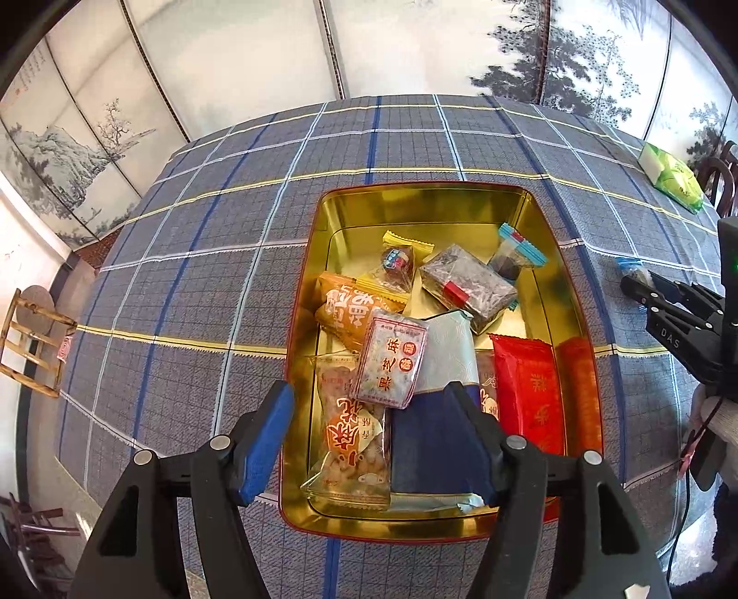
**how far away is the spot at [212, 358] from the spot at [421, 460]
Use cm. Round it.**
Somewhere around 18 centimeters.

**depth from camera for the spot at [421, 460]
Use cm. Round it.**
Close to 14 centimeters.

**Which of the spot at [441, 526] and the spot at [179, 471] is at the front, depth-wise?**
The spot at [179, 471].

